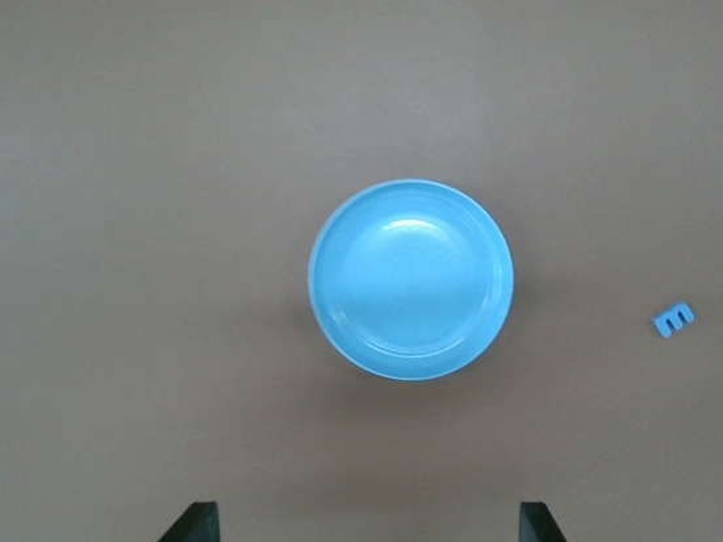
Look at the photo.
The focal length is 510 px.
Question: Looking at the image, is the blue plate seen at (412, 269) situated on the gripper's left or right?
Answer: Right.

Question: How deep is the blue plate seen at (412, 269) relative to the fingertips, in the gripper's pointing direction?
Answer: 0.353 metres.

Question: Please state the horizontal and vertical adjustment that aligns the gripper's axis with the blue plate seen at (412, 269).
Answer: 0.019 metres right; 0.082 metres up.

